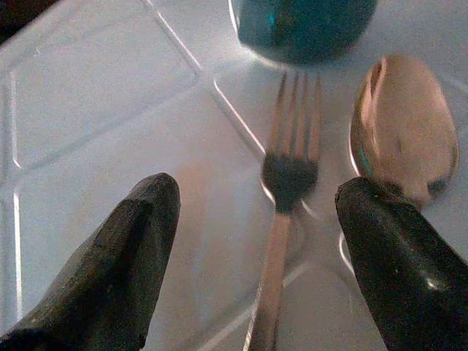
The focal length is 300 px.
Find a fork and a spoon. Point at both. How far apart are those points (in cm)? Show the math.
Fork: at (281, 213), depth: about 10.6 cm
Spoon: at (404, 129), depth: about 10.6 cm
Difference across the image: about 5.4 cm
Depth difference = 10.6 - 10.6 = 0.0 cm
Distance = sqrt(difference across the image^2 + depth difference^2) = sqrt(5.4^2 + 0.0^2) = 5.4 cm
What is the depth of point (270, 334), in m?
0.08
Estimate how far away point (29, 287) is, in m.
0.10
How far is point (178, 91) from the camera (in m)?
0.15
